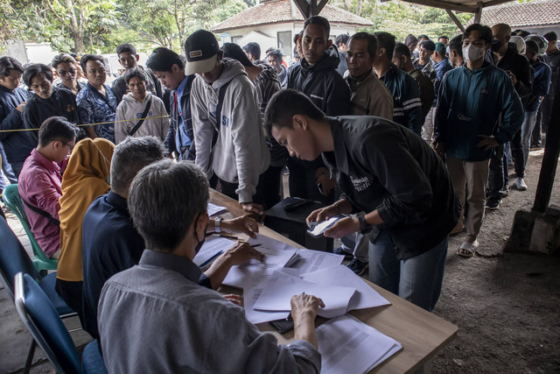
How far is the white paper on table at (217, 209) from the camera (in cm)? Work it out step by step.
Opposite edges: (207, 209), (227, 209)
True size parallel to the image plane ≈ 11.7 cm
Apparent size = 227 - 207 = 20 px
Focal length ≈ 360 px
Depth = focal length * true size / apparent size = 360 * 11.7 / 20 = 210.6 cm
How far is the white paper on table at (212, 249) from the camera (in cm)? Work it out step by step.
Opposite edges: (193, 262), (226, 237)
True size parallel to the image plane ≈ 19.0 cm
Apparent size = sqrt((226 - 193)^2 + (262 - 237)^2) = 41 px
Depth = focal length * true size / apparent size = 360 * 19.0 / 41 = 166.8 cm
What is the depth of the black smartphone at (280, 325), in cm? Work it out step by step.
Opposite edges: (271, 326), (292, 319)
True size parallel to the image plane ≈ 6.9 cm
Apparent size = sqrt((292 - 271)^2 + (326 - 319)^2) = 22 px
Depth = focal length * true size / apparent size = 360 * 6.9 / 22 = 112.9 cm
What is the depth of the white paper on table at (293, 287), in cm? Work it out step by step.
Opposite edges: (261, 290), (350, 299)
True size parallel to the image plane ≈ 30.8 cm
Apparent size = sqrt((350 - 261)^2 + (299 - 290)^2) = 89 px
Depth = focal length * true size / apparent size = 360 * 30.8 / 89 = 124.6 cm
